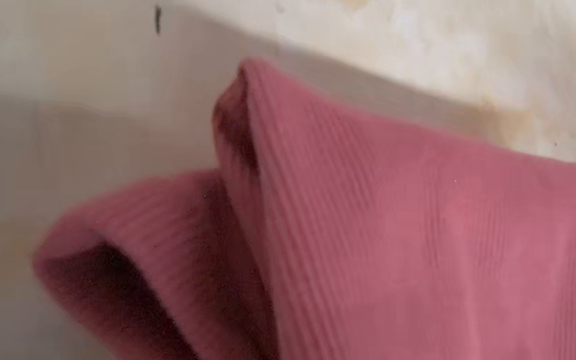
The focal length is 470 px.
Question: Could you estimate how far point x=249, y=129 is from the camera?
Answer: 9.6 cm

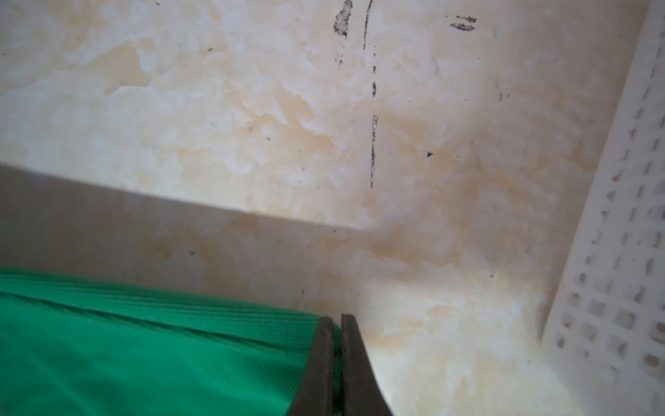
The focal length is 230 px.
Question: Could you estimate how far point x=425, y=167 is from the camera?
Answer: 14.4 cm

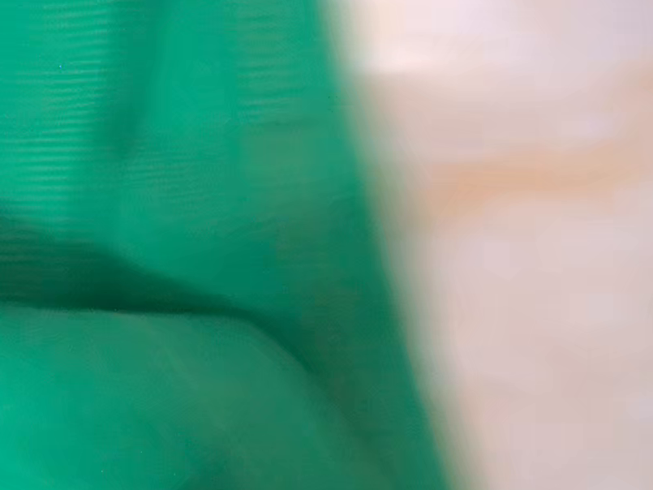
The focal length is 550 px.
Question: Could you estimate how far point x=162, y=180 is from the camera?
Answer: 9.3 cm

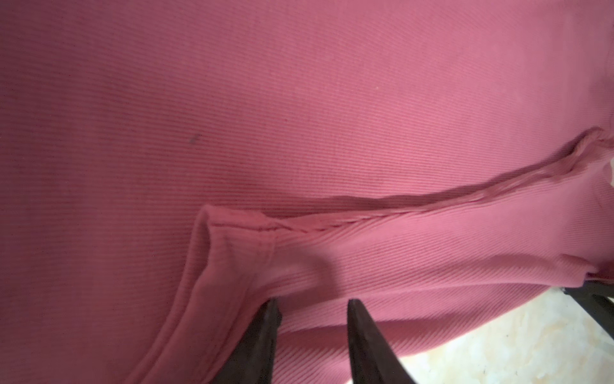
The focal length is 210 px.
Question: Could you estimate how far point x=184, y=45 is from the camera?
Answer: 7.8 cm

